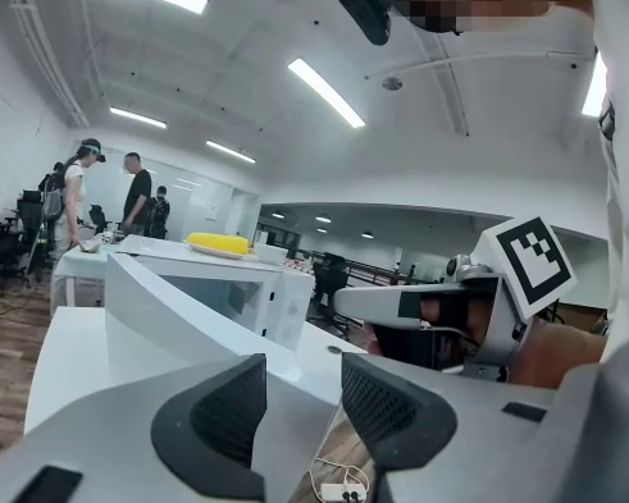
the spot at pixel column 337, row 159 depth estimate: 4.035 metres.
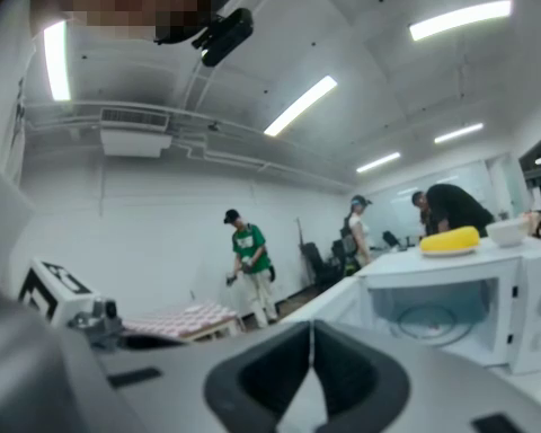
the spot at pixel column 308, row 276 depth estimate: 3.838 metres.
